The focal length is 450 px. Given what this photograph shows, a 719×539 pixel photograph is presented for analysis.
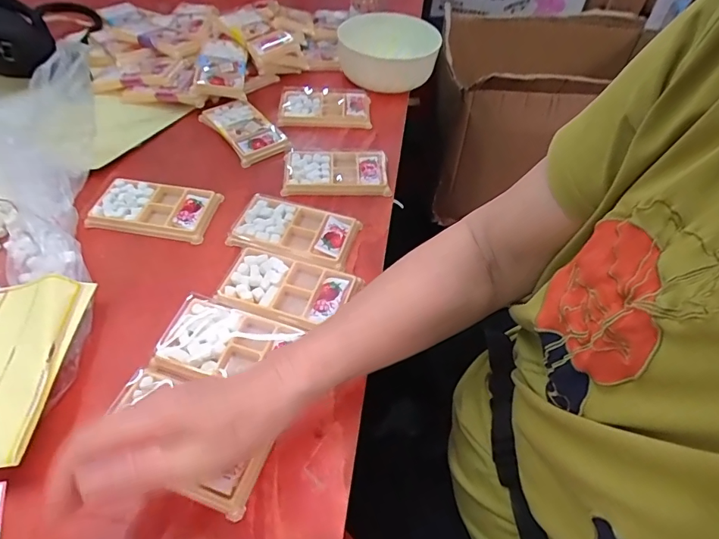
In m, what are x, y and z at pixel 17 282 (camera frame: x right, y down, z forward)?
(-0.342, 0.013, 0.446)

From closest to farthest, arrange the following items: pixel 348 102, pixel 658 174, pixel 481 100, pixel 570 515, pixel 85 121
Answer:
pixel 658 174 → pixel 570 515 → pixel 85 121 → pixel 348 102 → pixel 481 100

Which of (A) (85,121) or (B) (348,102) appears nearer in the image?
(A) (85,121)

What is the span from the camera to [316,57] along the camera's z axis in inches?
30.32

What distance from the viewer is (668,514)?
20.7 cm

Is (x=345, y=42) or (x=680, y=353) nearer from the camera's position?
(x=680, y=353)

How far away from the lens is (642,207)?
232 millimetres

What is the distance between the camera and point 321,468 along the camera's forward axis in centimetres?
36.1

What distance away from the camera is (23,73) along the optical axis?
0.680 metres

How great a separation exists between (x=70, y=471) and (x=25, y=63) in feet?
2.262

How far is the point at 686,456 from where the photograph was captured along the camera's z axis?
20.3cm

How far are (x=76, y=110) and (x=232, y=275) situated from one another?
0.937 feet

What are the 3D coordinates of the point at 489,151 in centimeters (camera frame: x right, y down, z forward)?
(26.9, -24.4, 92.3)

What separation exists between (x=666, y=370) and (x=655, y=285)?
4.1cm

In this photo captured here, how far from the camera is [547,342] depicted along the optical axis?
294 millimetres

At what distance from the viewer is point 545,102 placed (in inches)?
33.33

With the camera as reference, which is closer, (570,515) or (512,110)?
(570,515)

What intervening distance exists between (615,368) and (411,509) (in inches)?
16.93

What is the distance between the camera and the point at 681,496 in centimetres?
20.2

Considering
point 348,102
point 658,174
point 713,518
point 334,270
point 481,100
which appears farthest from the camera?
point 481,100

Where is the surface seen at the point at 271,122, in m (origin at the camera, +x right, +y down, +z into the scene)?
(-0.130, -0.218, 0.660)

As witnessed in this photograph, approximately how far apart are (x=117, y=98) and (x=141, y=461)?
607 mm

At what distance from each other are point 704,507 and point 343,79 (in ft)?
2.426
